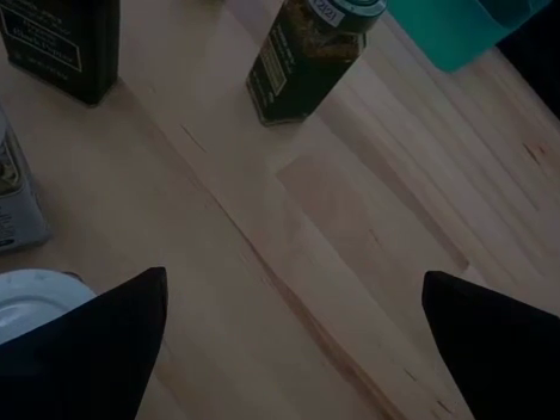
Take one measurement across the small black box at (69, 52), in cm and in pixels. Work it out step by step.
Physical size ≈ 6.5 cm
Edge pixels: (8, 52), (117, 52)
Size in pixels = 117 − 8 = 109 px
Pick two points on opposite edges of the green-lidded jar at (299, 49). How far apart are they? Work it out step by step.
Physical size ≈ 5.2 cm
Edge pixels: (269, 33), (343, 72)
Size in pixels = √((343 − 269)² + (72 − 33)²) = 84 px
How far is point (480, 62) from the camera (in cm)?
41.2
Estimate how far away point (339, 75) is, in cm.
24.3
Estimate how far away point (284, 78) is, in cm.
23.9
